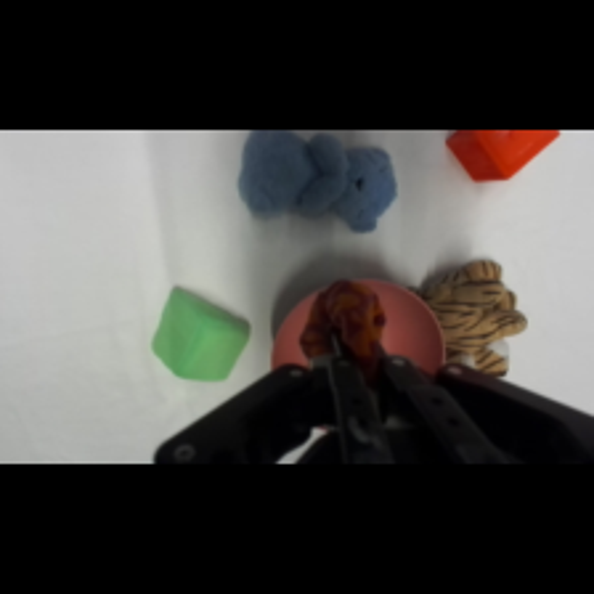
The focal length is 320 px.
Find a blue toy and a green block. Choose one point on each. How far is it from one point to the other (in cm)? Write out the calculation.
Blue toy: pixel (282, 171), depth ~ 28.2 cm
Green block: pixel (194, 338), depth ~ 32.9 cm
Offset in the image plane ~ 17.8 cm
Depth offset = 32.9 - 28.2 = 4.7 cm
Total distance = sqrt(offset in the image plane**2 + depth offset**2) = sqrt(17.8**2 + 4.7**2) = 18.4 cm
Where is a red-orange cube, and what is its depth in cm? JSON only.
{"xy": [486, 155], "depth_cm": 28.9}
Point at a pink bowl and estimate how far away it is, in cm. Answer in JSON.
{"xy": [412, 332], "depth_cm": 35.1}
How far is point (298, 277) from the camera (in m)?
0.362
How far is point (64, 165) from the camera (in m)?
0.327
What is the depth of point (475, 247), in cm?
35.8
